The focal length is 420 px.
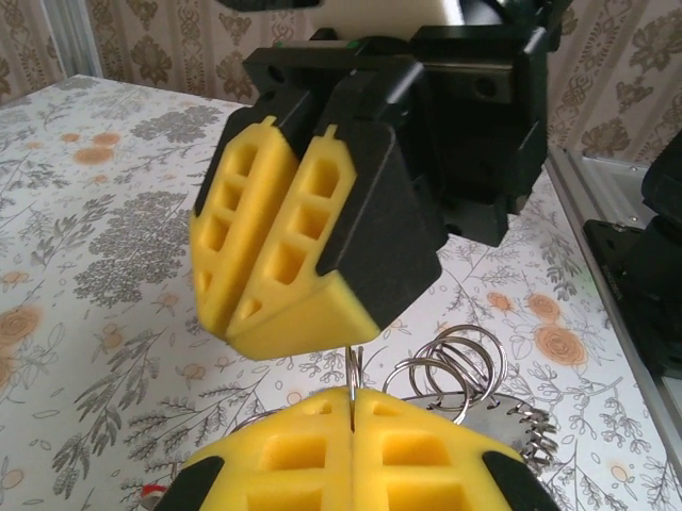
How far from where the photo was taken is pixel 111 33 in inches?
25.18

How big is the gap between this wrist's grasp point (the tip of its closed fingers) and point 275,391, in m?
0.184

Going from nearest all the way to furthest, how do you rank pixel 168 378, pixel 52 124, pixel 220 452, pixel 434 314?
pixel 220 452 → pixel 168 378 → pixel 434 314 → pixel 52 124

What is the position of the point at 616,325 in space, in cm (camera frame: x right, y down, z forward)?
(22.9, 5.8, 34.7)

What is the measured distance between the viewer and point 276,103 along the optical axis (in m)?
0.127

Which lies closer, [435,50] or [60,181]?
[435,50]

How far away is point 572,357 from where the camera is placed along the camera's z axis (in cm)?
31.5

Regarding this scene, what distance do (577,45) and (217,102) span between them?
49.9cm

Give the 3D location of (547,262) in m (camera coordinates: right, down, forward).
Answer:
(0.197, 0.006, 0.402)

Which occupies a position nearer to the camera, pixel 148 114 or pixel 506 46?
pixel 506 46

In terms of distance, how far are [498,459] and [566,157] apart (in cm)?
64.5

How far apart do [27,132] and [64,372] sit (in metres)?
0.364

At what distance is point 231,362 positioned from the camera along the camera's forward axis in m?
0.277

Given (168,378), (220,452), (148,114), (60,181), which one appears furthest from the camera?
(148,114)

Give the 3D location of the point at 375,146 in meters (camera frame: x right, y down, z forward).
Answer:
(0.007, -0.026, 0.099)

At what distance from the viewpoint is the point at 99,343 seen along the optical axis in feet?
0.904

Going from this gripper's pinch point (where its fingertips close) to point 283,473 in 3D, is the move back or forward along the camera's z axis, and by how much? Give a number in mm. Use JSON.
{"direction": "back", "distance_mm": 34}

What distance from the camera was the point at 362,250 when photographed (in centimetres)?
10.1

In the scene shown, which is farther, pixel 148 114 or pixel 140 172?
pixel 148 114

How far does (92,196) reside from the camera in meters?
0.398

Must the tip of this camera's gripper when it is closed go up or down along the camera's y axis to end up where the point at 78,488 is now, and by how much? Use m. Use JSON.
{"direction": "down", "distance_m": 0.084}

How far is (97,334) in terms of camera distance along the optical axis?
28.0 centimetres

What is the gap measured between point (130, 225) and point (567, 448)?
38.2cm

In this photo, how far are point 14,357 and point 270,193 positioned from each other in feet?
0.813

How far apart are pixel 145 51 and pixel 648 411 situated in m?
0.769

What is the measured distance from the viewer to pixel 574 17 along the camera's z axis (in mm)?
522

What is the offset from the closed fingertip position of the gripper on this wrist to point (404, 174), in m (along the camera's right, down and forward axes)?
(0.013, -0.055, 0.010)
